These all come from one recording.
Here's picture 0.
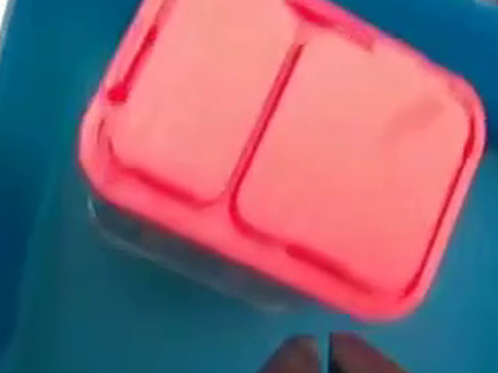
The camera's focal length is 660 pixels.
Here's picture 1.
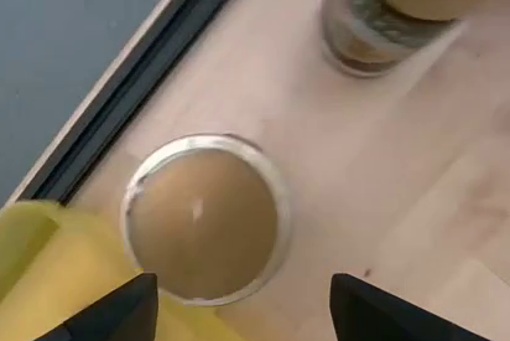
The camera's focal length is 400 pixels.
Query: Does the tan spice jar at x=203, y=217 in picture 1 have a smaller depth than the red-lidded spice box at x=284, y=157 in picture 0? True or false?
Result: False.
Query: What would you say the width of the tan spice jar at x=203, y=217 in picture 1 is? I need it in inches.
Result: 2.2 in.
